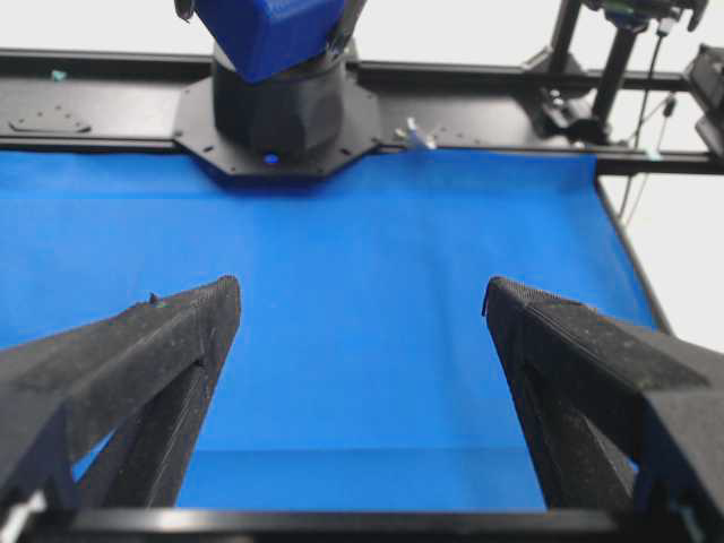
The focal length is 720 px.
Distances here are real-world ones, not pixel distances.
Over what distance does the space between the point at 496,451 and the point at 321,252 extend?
227mm

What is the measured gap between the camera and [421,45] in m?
0.910

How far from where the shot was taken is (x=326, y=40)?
62.0 cm

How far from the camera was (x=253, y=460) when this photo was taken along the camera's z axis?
474mm

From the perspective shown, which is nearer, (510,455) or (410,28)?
(510,455)

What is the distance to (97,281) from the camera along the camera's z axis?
58.2 centimetres

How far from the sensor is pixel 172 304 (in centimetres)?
13.7

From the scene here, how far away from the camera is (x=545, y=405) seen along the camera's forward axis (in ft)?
0.445

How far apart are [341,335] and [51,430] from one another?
47.0 centimetres

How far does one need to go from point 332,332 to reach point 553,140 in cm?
36.9

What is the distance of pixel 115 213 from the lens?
25.19 inches

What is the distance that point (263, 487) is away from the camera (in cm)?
46.1

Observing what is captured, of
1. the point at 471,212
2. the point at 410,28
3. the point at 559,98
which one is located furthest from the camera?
the point at 410,28

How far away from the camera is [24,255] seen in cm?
59.8

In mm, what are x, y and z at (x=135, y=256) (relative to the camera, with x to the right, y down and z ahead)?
(-181, -8, 604)

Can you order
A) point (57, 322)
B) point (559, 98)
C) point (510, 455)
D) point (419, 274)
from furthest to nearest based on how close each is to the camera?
point (559, 98) → point (419, 274) → point (57, 322) → point (510, 455)

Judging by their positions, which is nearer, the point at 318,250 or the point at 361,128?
the point at 318,250

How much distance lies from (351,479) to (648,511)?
1.309ft

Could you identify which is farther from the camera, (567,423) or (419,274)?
(419,274)

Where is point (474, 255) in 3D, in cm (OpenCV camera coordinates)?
(10.9, -1.0, 63.3)

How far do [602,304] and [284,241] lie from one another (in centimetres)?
27.4

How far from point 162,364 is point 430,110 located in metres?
0.719

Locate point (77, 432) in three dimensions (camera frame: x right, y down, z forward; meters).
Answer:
(-0.035, 0.021, 0.092)
